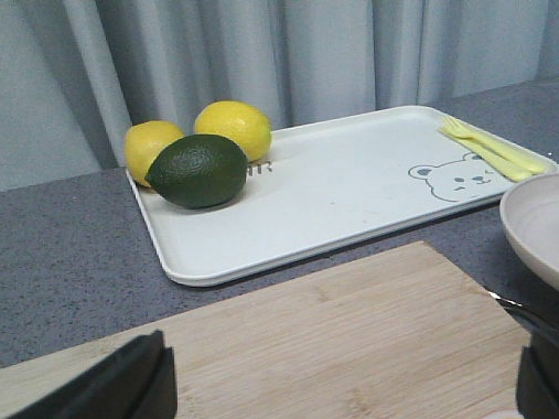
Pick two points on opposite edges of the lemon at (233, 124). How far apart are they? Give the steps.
Real size ≈ 7.5 cm
Opposite edges: (204, 109), (270, 143)
Size in the image = sqrt((270 - 204)^2 + (143 - 109)^2) = 74 px
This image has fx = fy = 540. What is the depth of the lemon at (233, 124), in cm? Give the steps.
Distance = focal length * real size / size in the image = 540 * 7.5 / 74 = 54.7 cm
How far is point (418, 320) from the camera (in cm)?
33.0
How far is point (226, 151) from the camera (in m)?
0.472
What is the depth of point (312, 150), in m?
0.613
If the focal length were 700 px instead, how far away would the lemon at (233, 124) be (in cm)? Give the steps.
Distance = focal length * real size / size in the image = 700 * 7.5 / 74 = 70.9 cm
